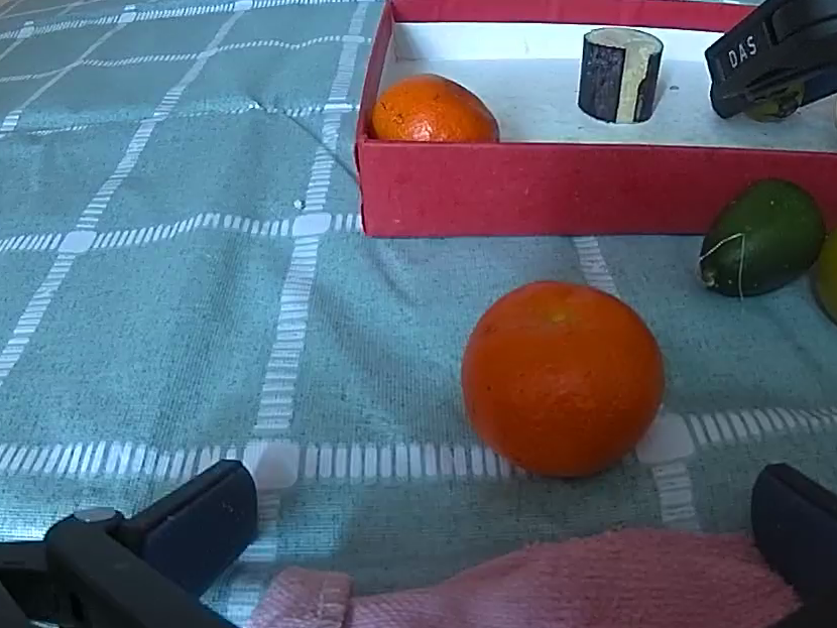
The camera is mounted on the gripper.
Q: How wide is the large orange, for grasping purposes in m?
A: 0.043 m
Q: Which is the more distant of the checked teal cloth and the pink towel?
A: The checked teal cloth
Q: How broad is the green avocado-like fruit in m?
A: 0.030 m
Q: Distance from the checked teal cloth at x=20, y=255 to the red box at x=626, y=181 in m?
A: 0.209 m
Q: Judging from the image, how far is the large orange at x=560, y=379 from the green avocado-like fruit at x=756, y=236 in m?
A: 0.092 m
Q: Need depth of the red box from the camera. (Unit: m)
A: 0.227 m
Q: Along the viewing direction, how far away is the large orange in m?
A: 0.147 m
